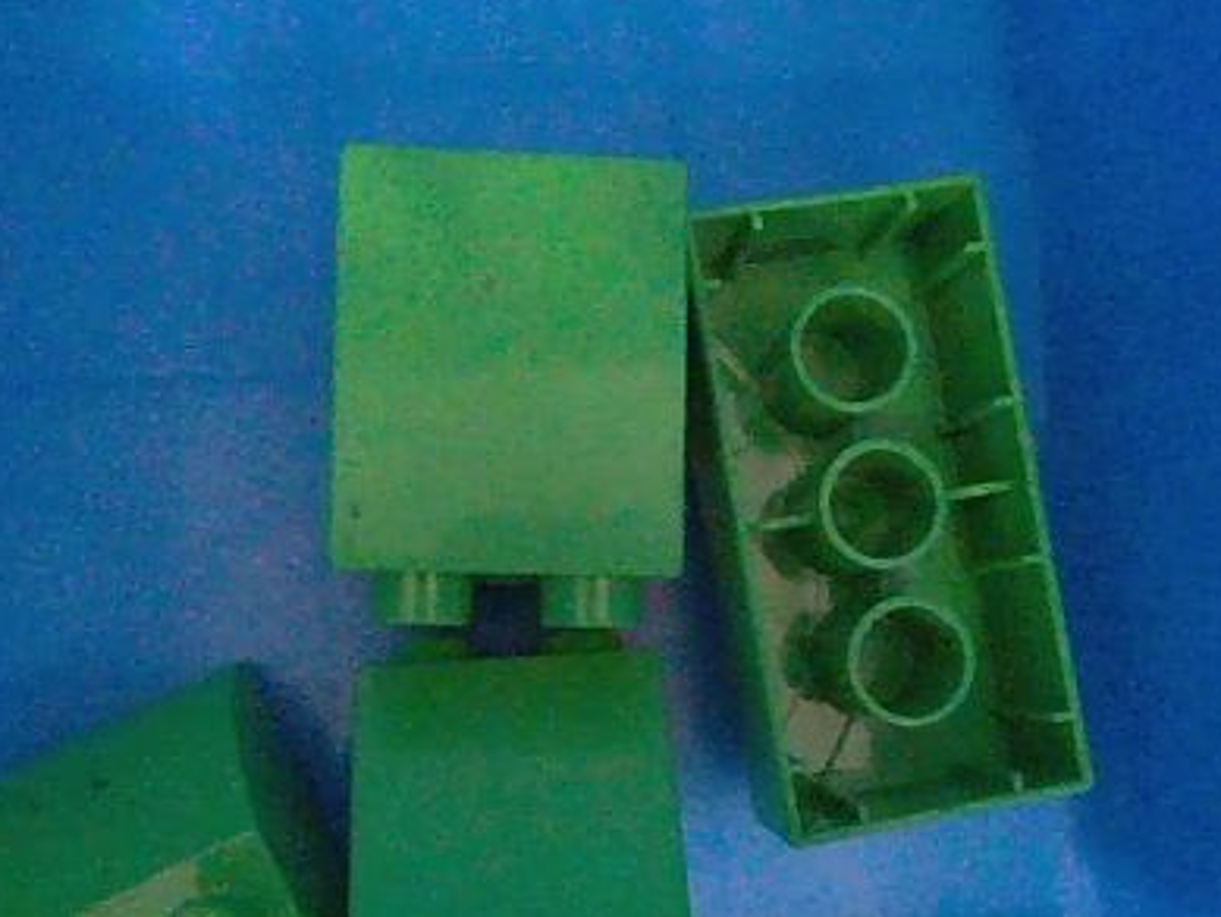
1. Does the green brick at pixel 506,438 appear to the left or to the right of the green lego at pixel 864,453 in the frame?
left
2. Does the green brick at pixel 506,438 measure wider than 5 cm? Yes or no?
no
